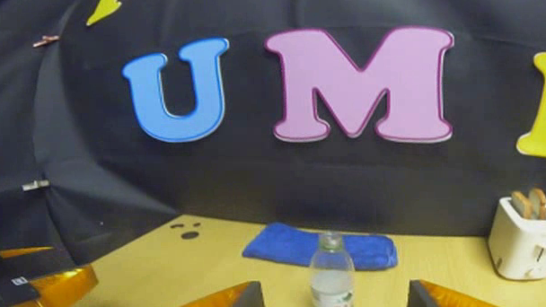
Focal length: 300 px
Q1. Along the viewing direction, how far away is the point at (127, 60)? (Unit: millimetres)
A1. 675

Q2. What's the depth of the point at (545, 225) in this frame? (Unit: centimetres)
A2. 32.7

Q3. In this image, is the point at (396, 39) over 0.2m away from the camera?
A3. Yes

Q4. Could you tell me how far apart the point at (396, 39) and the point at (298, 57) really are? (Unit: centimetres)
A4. 21.0

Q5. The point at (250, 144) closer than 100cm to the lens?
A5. Yes

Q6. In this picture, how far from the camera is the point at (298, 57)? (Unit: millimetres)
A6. 587

